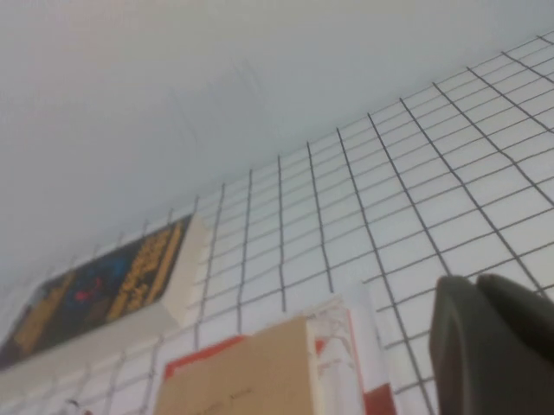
Figure out whether the point near (247,373) or the point near (105,290) is nearer the camera. The point near (247,373)
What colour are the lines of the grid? Dark grey or black
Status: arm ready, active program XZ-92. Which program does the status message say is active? The active program is XZ-92.
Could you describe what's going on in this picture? The view is tilted and a bit blurry, showing a white surface marked with a grid of dark lines and a plain pale background behind it. A flat brown piece with red and white areas around it sits near the bottom, and a box-like item with a dark, patterned face is on the left. Part of a dark gripper shows at the lower right.
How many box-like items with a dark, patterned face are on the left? Just one
